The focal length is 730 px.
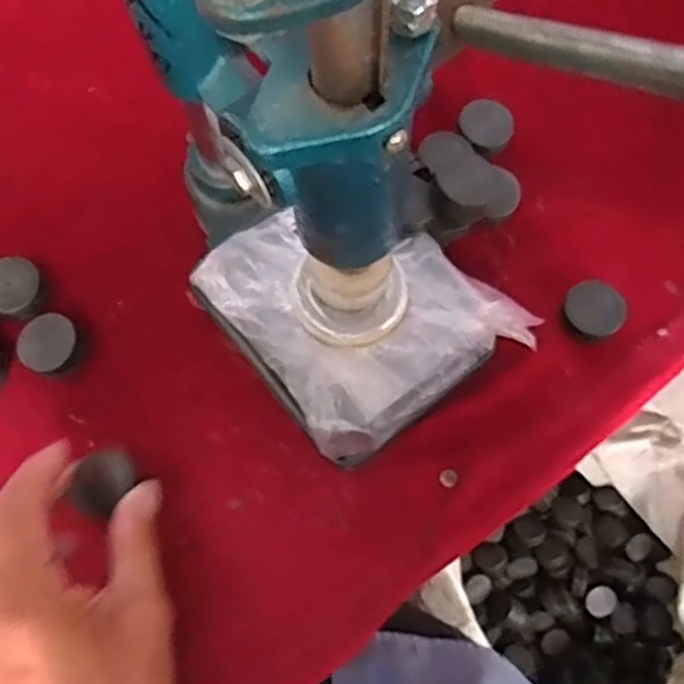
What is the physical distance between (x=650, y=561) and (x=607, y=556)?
0.172 ft

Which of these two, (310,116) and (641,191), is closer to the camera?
(310,116)

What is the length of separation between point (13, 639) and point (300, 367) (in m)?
0.170

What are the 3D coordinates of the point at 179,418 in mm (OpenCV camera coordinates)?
(-89, 42, 400)

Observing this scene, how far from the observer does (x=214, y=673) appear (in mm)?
355

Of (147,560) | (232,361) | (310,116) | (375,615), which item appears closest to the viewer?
(310,116)

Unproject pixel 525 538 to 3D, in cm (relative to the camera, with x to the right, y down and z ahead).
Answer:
(19.7, 21.2, 78.0)

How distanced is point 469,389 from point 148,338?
18.3cm

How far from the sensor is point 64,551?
0.336 metres

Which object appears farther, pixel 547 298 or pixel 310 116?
pixel 547 298

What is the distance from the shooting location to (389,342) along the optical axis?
370 mm

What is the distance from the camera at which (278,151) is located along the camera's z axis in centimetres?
21.2

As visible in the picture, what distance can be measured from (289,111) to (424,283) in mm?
180

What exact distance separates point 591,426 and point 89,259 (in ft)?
1.000

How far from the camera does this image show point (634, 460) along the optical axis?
710 mm

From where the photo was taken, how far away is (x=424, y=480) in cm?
38.3

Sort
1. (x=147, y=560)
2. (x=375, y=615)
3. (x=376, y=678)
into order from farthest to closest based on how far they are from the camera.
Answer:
(x=376, y=678)
(x=375, y=615)
(x=147, y=560)

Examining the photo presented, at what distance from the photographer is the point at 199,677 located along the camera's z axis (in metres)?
0.353

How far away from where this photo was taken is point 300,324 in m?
0.372

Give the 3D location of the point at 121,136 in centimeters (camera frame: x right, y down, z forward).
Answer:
(-13.9, -13.0, 45.9)

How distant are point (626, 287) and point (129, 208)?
0.299 meters

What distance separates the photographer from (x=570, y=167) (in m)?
0.427

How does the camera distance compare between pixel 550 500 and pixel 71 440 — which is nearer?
pixel 71 440
